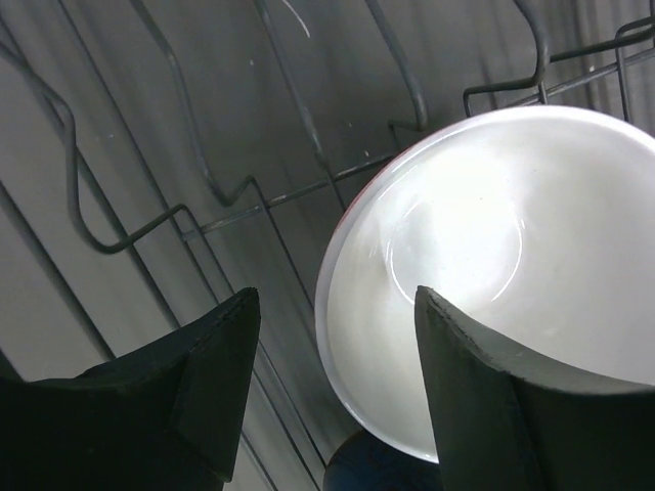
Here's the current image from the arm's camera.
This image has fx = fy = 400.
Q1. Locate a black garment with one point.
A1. I don't see any black garment in this image.

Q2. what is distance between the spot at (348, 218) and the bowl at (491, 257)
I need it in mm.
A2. around 90 millimeters

